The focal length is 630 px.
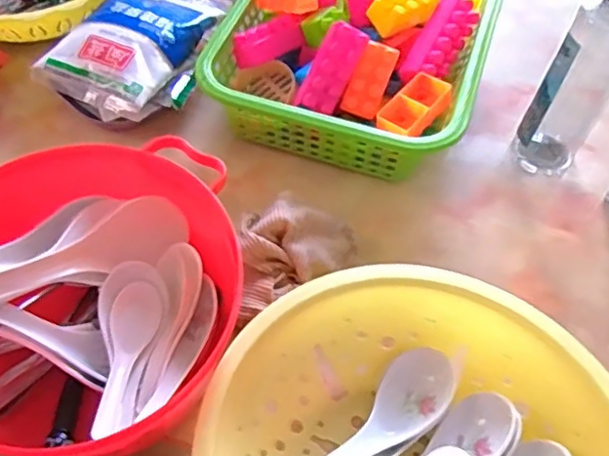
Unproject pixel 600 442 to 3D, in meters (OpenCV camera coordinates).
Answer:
(0.172, 0.127, 0.393)

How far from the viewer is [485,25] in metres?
0.56

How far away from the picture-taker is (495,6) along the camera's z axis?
577mm

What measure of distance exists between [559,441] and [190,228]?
27.7 cm

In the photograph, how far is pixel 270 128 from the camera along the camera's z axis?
52.9 centimetres

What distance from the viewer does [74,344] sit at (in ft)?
1.34

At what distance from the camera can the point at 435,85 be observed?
52.9 cm

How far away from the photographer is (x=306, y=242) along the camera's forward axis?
47.3 centimetres

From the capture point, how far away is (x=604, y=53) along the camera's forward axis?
47.8 centimetres

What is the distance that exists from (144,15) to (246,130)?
0.15 meters

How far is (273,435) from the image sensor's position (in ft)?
1.35

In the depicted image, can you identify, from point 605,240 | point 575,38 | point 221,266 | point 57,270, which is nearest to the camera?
point 57,270

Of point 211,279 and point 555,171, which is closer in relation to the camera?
point 211,279

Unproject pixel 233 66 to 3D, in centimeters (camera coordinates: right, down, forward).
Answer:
(-6.5, -14.2, 55.5)

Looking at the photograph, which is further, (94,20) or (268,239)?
(94,20)

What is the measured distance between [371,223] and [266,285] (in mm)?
125

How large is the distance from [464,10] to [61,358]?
0.43 meters

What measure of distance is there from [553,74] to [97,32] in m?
0.39

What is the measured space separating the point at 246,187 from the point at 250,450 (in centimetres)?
23.0

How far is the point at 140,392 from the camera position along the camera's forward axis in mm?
400

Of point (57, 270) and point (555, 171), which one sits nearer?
point (57, 270)

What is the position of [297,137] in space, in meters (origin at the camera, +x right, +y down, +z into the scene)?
(-0.009, -0.076, 0.533)

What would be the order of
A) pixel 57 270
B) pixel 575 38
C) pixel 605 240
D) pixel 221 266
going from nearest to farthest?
pixel 57 270 < pixel 221 266 < pixel 575 38 < pixel 605 240
